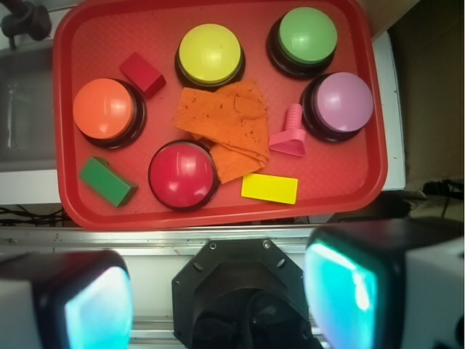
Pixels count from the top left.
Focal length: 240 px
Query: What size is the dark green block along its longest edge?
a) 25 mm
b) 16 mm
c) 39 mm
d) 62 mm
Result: d)
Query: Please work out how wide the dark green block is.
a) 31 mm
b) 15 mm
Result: a)
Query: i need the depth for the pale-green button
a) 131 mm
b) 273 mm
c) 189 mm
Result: b)
